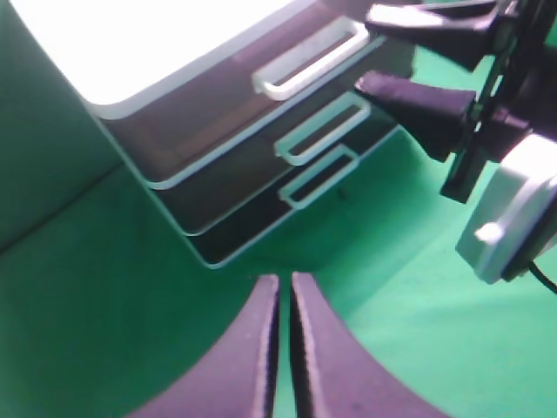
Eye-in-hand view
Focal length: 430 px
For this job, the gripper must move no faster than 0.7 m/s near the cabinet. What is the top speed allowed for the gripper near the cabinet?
0.7 m/s
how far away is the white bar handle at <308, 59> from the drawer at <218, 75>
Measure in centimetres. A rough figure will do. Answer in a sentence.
A string stretched from the drawer at <218, 75> to the white bar handle at <308, 59> would measure 8 cm.
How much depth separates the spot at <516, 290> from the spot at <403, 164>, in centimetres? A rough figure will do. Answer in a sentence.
The spot at <403, 164> is farther from the camera than the spot at <516, 290> by 11 cm.
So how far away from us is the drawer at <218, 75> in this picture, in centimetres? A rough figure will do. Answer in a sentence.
The camera depth at the drawer at <218, 75> is 34 cm.
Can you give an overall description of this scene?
A dark cabinet with a white top and pull handles sits at an angle on a green surface. Dark gripper fingers and a pale rounded part reach in from the right. Two dark, tapering shapes rise from the bottom edge.
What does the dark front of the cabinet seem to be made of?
It seems to be made of smooth, hard plastic.
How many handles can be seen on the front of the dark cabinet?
Three handles
